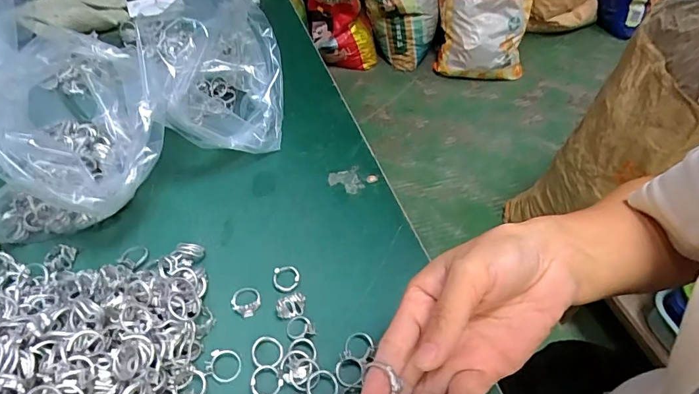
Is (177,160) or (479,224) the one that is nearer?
(177,160)

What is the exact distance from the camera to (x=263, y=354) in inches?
11.80

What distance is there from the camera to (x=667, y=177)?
0.952 ft

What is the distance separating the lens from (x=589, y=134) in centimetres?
89.0

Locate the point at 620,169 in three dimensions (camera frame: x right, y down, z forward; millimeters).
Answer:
(493, -49, 800)

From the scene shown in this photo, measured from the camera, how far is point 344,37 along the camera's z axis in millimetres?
1719

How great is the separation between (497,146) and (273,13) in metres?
1.122

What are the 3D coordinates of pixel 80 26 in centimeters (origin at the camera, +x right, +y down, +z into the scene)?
(-33.6, -21.2, 52.0)

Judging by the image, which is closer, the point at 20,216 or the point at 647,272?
the point at 647,272

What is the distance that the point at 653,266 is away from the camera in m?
0.299

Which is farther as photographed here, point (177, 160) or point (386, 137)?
point (386, 137)

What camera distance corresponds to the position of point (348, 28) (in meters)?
1.700

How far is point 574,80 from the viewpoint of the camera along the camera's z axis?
178.9cm

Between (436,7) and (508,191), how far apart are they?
2.731 feet

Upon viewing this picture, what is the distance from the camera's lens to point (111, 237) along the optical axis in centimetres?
35.7

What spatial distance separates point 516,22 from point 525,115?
0.349 meters

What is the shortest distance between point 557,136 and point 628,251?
4.628 ft

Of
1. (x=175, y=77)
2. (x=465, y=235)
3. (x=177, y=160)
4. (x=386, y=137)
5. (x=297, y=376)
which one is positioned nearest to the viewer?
(x=297, y=376)

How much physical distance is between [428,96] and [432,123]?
153mm

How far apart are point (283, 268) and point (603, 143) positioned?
748 millimetres

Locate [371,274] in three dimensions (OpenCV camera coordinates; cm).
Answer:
(1.8, 6.1, 34.3)

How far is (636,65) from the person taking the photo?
0.760 metres

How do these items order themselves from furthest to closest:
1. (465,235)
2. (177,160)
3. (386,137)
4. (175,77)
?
(386,137)
(465,235)
(177,160)
(175,77)
